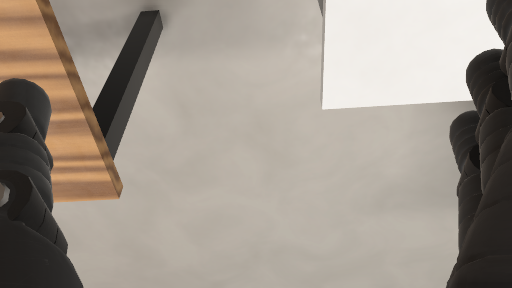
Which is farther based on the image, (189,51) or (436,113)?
(436,113)

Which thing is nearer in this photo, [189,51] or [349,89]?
[349,89]

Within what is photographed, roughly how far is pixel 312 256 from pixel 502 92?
2.216 metres

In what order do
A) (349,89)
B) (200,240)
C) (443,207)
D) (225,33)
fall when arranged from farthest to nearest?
(200,240) > (443,207) > (225,33) > (349,89)

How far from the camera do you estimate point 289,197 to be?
1.929m

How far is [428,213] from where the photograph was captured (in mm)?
2005

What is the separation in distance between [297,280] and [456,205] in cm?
94.3

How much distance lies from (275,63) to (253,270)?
1.282 m

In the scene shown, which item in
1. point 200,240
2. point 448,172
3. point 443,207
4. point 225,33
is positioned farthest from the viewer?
point 200,240

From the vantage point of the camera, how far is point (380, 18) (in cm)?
61.9

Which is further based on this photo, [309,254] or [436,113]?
[309,254]

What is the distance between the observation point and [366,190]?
1.901m

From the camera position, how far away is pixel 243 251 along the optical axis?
219.7cm

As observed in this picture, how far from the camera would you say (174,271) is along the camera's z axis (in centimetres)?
231.4

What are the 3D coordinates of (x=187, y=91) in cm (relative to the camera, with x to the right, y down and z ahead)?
(-25.2, -19.3, 155.5)

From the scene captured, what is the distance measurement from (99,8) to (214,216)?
1067 millimetres

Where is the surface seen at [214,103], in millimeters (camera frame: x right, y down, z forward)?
(-156, -152, 1590)

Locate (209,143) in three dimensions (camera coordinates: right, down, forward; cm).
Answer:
(-18.9, -0.2, 171.8)

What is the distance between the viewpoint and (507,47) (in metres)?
0.100

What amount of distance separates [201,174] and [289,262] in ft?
2.561

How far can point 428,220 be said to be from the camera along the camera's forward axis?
80.24 inches

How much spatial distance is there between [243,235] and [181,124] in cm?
73.8

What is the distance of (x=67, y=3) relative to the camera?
1339mm
